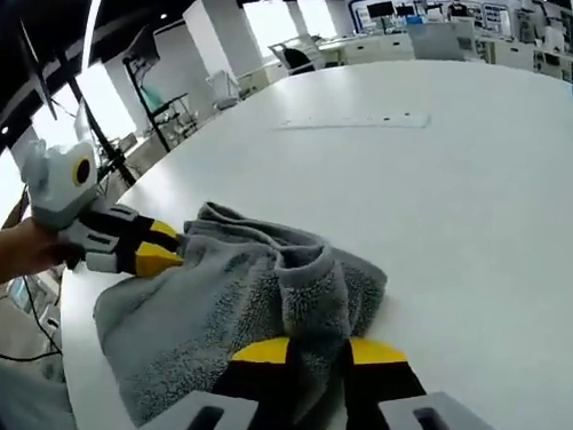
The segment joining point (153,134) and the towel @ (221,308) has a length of 2332 mm.
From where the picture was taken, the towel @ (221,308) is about 131 mm away.
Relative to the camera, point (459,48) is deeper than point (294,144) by 942 mm.
